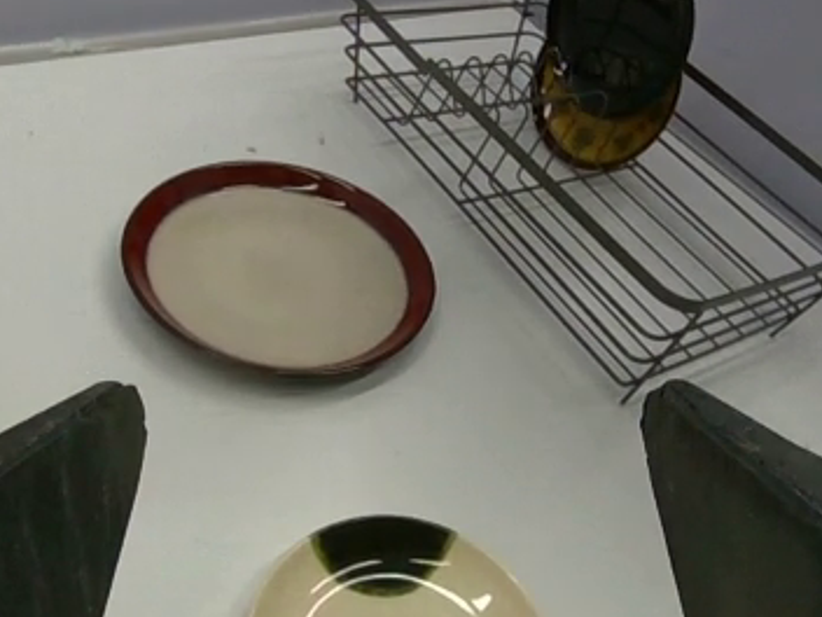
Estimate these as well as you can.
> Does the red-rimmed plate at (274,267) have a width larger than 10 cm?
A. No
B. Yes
B
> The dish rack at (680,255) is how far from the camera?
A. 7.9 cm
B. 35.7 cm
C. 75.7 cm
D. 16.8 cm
C
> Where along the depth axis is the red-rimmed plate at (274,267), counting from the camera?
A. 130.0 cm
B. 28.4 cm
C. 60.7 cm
C
